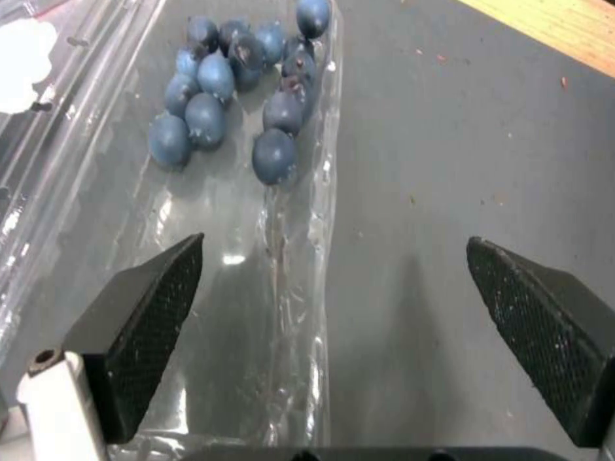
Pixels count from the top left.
**Question:** How far into the scene is the surface at x=159, y=416, counting from the camera, in millimetres? Leave out the unit.
**Answer:** 110

**Question:** How far into the scene is the surface at x=115, y=263, counting from the camera, in millimetres? Leave out the unit.
**Answer:** 132

**Question:** How far into the scene is the blueberries at pixel x=246, y=71, counting from the camera, in millimetres? Leave out the unit.
**Answer:** 172

**Question:** How far into the scene is the surface at x=551, y=159, counting from the camera, in millimetres? Leave out the unit.
**Answer:** 187

**Question:** How far into the scene is the surface at x=349, y=144, counting from the camera, in millimetres? Leave out the unit.
**Answer:** 175

**Question:** How far into the scene is the surface at x=595, y=347, counting from the camera, in millimetres? Leave out the unit.
**Answer:** 68

**Question:** Distance of the surface at x=70, y=149 from the lens, in millimetres? Leave out the unit.
**Answer:** 154

**Question:** distance camera the surface at x=532, y=308
Give it in millimetres. Leave out the unit.
**Answer:** 86

